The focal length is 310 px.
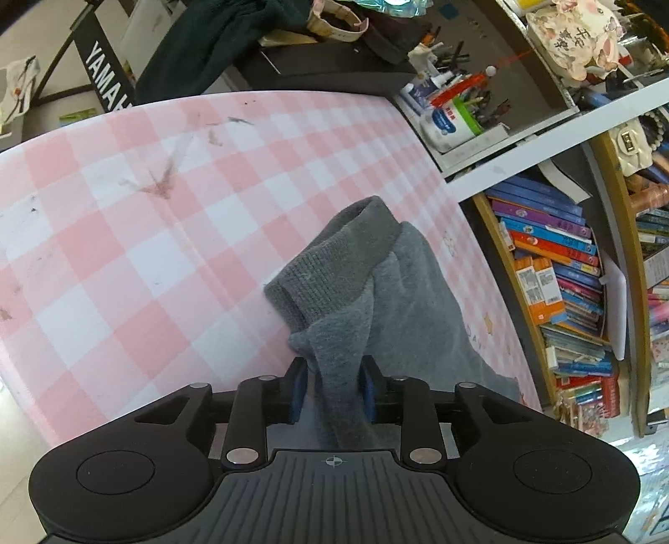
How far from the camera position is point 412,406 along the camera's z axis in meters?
0.082

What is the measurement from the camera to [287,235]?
192 mm

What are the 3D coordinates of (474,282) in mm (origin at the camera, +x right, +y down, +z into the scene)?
(211, -11, 441)

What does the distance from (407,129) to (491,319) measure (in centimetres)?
34.0

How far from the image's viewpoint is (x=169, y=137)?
146 mm

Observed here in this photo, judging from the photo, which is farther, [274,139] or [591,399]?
[591,399]

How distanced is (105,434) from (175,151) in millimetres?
149

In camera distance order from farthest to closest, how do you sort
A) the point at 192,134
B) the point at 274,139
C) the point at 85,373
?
the point at 274,139 → the point at 192,134 → the point at 85,373

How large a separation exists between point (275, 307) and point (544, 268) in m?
0.562

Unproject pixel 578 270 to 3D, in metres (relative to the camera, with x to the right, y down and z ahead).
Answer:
(0.526, -0.042, 0.526)

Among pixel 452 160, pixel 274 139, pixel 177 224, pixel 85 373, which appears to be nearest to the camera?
pixel 85 373

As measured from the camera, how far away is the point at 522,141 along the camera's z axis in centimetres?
45.0

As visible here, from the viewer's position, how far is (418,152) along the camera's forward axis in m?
0.453

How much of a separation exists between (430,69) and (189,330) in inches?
26.57

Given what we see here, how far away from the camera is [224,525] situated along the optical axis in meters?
0.039

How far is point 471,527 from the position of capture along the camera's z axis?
38 mm

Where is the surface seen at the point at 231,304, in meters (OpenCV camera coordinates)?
(-0.051, 0.008, 0.148)

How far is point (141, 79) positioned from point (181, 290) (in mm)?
304

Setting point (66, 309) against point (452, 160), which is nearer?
point (66, 309)

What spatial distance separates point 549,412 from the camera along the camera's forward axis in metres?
0.648

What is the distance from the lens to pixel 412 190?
1.221 ft

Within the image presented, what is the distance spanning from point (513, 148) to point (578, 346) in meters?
0.520

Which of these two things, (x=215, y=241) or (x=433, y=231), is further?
(x=433, y=231)
